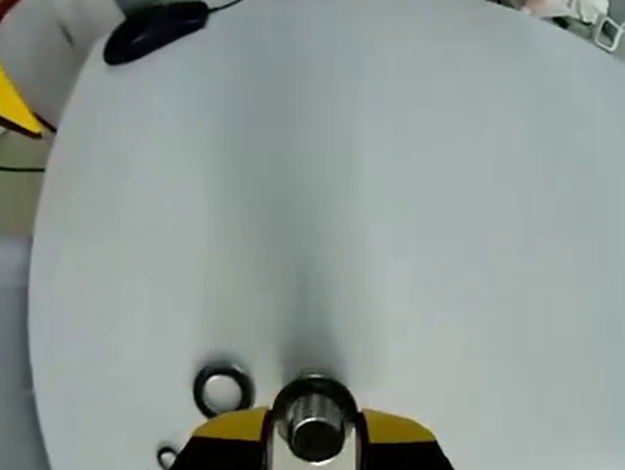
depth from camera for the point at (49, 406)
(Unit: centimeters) The point at (49, 406) sits about 14 cm away.
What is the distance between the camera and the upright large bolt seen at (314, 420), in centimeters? It's roughly 8 cm from the lens.
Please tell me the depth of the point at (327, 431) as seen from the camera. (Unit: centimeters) That's 8 cm.
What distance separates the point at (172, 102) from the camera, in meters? It's roughly 0.21 m from the lens.
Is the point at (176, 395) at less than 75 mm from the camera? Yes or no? no
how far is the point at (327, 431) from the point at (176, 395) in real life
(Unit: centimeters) 11 cm
